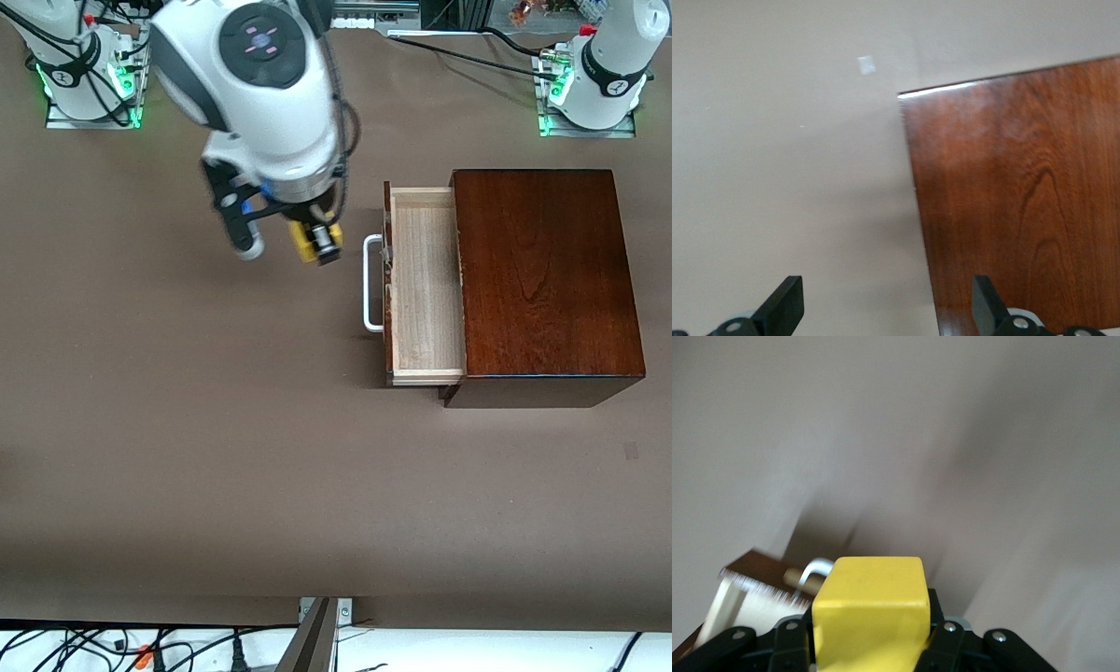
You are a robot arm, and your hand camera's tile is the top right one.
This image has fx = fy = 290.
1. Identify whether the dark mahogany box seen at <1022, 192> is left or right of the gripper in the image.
Right
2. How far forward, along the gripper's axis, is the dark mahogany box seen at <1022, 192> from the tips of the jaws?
184mm
